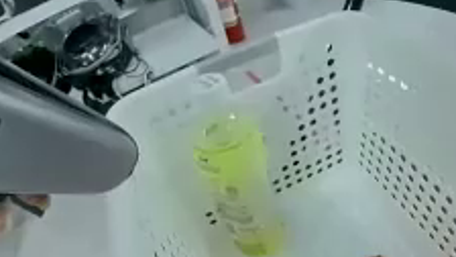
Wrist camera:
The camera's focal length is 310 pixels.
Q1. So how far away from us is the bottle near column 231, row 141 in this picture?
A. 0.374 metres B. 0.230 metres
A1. B.

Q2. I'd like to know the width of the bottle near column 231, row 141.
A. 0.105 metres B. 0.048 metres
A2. B.

